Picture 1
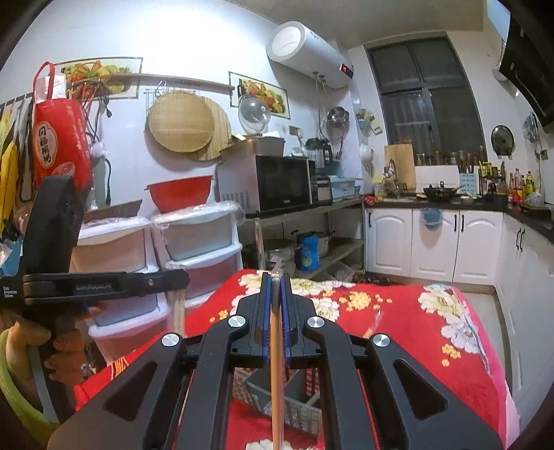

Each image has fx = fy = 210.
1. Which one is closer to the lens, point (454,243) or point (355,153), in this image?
point (454,243)
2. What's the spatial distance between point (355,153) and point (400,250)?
101.2 cm
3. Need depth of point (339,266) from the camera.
152.9 cm
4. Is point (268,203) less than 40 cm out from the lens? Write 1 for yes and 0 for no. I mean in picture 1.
0
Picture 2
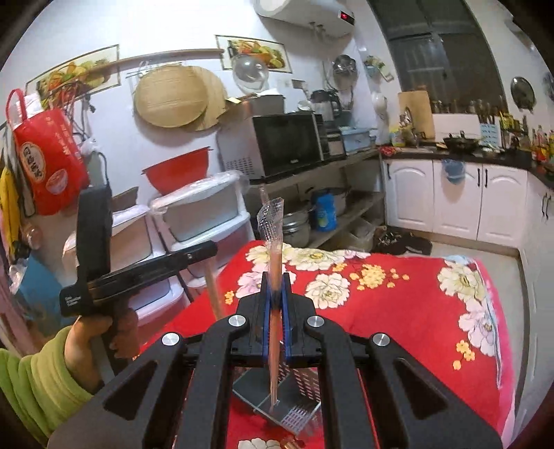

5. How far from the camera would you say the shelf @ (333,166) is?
108.4 cm
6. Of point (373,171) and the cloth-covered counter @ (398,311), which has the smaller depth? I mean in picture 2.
the cloth-covered counter @ (398,311)
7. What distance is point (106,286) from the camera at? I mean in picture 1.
10.4 cm
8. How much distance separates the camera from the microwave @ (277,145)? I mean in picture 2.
85.8 cm
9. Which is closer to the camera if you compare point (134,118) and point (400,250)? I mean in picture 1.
point (134,118)
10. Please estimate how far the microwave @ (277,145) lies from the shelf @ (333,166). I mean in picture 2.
37.6 cm
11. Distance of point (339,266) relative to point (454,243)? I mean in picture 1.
96.8 cm
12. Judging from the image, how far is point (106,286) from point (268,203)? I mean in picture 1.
87.3 cm
